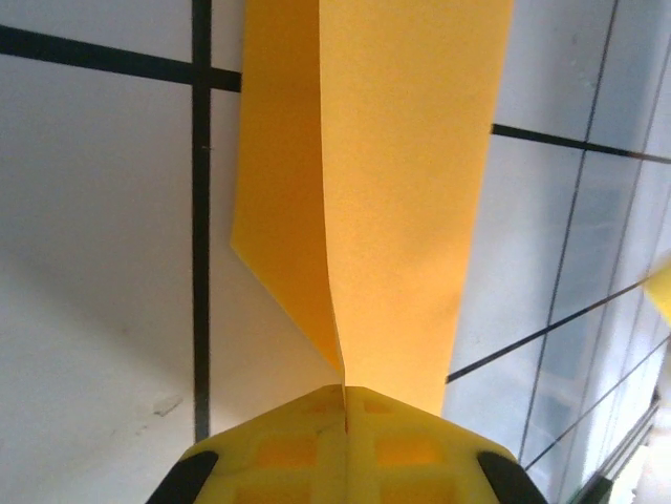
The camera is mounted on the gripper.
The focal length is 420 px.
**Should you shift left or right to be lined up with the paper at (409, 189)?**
Right.

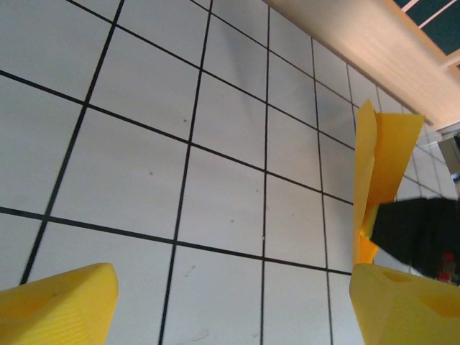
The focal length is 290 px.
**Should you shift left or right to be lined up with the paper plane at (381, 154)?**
Right.

